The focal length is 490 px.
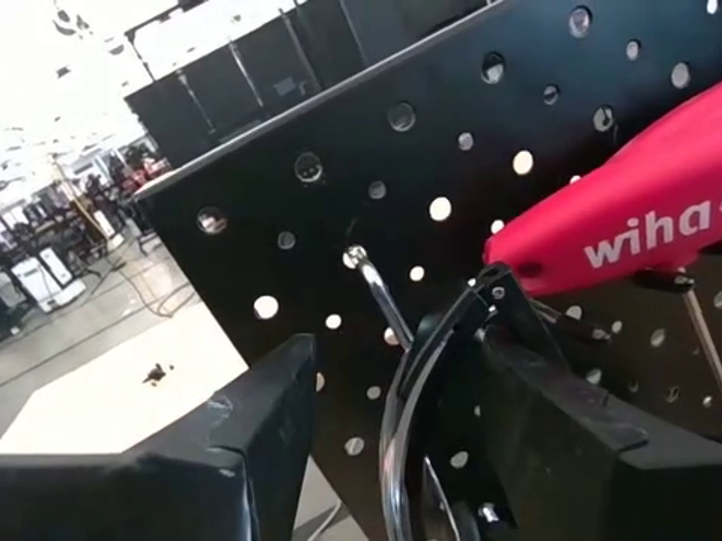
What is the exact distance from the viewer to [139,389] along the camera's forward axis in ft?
3.822

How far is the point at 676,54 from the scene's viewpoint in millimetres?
136

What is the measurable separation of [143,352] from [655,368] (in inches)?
56.47

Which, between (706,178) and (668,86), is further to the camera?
(668,86)

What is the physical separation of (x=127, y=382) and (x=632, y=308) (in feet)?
4.303

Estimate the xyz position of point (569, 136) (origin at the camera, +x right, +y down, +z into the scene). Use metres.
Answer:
(0.057, -0.037, 0.135)

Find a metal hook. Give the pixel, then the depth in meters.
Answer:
(382, 293), 0.129 meters

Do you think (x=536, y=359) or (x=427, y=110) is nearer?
(x=536, y=359)

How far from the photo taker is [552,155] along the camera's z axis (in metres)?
0.135

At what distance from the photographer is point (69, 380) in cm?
144.6

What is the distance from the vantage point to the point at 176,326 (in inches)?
57.40

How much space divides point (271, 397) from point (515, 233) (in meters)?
0.073

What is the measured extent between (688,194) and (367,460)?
0.353 feet

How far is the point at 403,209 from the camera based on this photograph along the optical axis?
0.424 ft

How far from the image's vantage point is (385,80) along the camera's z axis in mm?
120

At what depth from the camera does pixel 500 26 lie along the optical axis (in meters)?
0.124

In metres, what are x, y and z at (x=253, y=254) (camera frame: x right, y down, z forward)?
(-0.027, -0.004, 0.121)

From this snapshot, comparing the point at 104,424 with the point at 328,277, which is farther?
the point at 104,424
